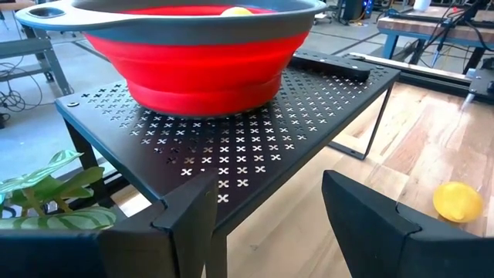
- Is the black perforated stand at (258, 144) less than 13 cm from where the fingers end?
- Yep
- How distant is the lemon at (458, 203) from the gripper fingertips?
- From the fingertips, the distance to the lemon at (458, 203) comes to 28.3 cm.
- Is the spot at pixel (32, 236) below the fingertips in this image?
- Yep.
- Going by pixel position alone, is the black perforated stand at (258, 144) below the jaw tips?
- Nope.
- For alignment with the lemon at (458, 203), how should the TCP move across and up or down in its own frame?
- The in-plane displacement from the gripper axis to the lemon at (458, 203) amounts to 22.4 cm right and 10.4 cm down.
